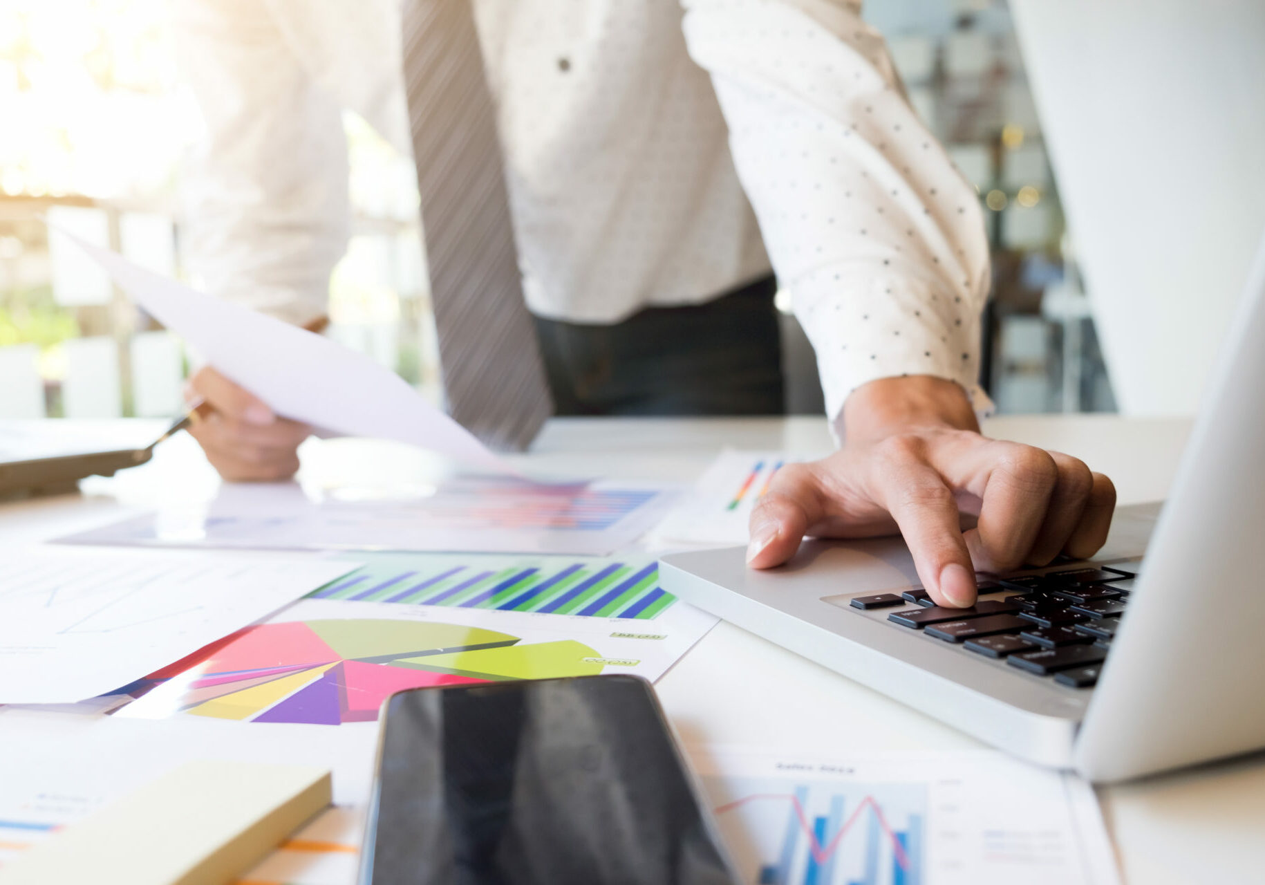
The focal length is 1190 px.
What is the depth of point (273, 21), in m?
0.920
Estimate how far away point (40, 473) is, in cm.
72.9
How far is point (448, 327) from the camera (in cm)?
81.7
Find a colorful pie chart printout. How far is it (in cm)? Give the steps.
Position in the image: (350, 668)
Endpoints: (138, 703), (594, 650)
Apparent span = sqrt((594 - 138)^2 + (703 - 650)^2) = 459 px
Real span: about 15.6 cm
Depth = focal length * real span / apparent span = 1190 * 15.6 / 459 = 40.4 cm
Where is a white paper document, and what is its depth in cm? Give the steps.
Position in the image: (405, 517)
Endpoints: (66, 537), (668, 507)
Apparent span = sqrt((668 - 66)^2 + (537 - 507)^2) = 603 px
Real span: about 31.9 cm
Depth = focal length * real span / apparent span = 1190 * 31.9 / 603 = 63.0 cm
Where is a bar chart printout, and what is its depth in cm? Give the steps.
Position in the image: (509, 584)
Endpoints: (312, 594), (676, 599)
Apparent span = sqrt((676 - 312)^2 + (599 - 594)^2) = 364 px
Real span: about 15.1 cm
Depth = focal length * real span / apparent span = 1190 * 15.1 / 364 = 49.4 cm
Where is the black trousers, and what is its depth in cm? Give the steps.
Position in the image: (670, 359)
Endpoints: (547, 373), (780, 350)
Apparent span = sqrt((780 - 547)^2 + (373 - 350)^2) = 234 px
Real span: about 22.6 cm
Depth = focal length * real span / apparent span = 1190 * 22.6 / 234 = 114.9 cm
